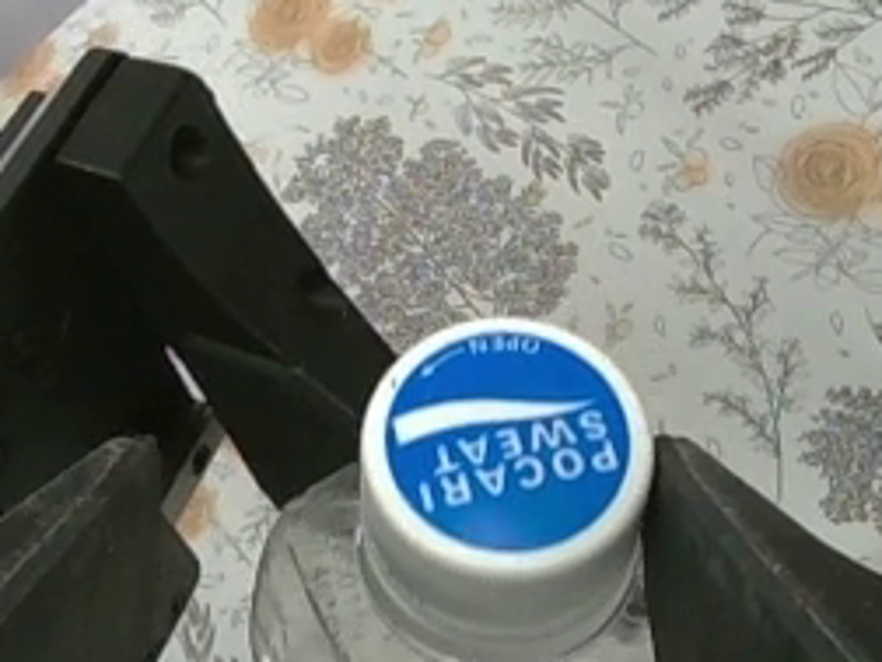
* **the cap near (505, 436) width, estimated (inches):** 1.1
